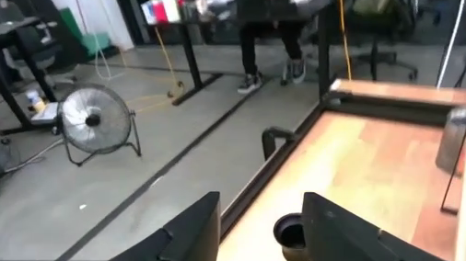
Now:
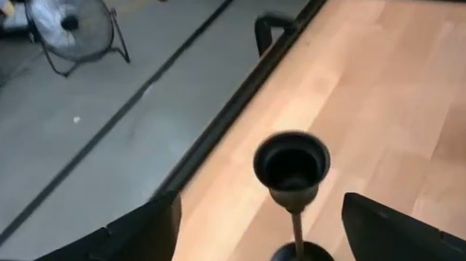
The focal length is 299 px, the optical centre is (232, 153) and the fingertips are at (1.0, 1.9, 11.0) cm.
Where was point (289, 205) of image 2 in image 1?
out of view
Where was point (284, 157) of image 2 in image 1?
[293, 231]
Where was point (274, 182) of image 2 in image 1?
[285, 244]
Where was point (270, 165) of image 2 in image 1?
[283, 235]
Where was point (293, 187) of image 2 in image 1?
[299, 250]
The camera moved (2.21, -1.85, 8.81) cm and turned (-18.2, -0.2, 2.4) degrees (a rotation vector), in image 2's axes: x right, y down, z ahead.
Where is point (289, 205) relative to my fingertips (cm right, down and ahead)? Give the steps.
Match in image 1: out of view, so can't triangulate
Estimated depth ≈ 13.9 cm
Right of the camera = (x - centre x) * depth / focal length = (289 - 232) * 13.9 / 299 = 2.6 cm
Down from the camera = (y - centre y) * depth / focal length = (205 - 153) * 13.9 / 299 = 2.4 cm
From the fingertips = (right, down, depth) - fingertips = (2.6, 2.4, 13.9) - (1.0, 1.9, 11.0) = (1.6, 0.5, 2.9) cm
Is that point where the fingertips would close? no
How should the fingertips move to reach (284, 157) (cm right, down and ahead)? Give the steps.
Match in image 1: (293, 231)
Lens distortion: small
Without the rotation = (293, 231) rotated by (18.2, 0.2, -2.4) degrees = (293, 132)
Disparity in y = 132 - 157 = -25 px
Pixels from centre = 132 - 153 = -21 px
Depth = (focal length * move down - pixels from centre * move ahead) / disparity = (299 * (-1.85) - (-21) * 8.81) / (-25) = (-553.15 - (-185.01)) / (-25) = -368.14 / (-25) = 14.7 cm
Right of the camera = (x - centre x) * depth / focal length = (284 - 232) * 14.7 / 299 = 2.6 cm
Down from the camera = (y - centre y) * depth / focal length = (157 - 153) * 14.7 / 299 = 0.2 cm
From the fingertips = (right, down, depth) - fingertips = (2.6, 0.2, 14.7) - (1.0, 1.9, 11.0) = (1.6, -1.7, 3.7) cm
Is that point where the fingertips would close? no
